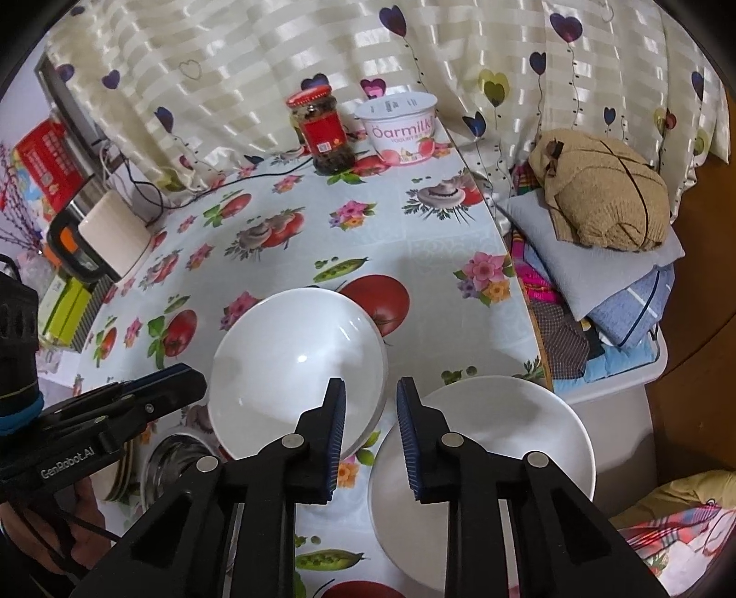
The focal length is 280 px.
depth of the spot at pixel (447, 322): 21 centimetres.
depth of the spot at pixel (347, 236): 30 centimetres.
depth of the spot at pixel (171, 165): 46 centimetres.
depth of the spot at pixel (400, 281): 25 centimetres.
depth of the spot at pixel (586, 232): 32 centimetres.
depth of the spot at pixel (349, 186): 36 centimetres.
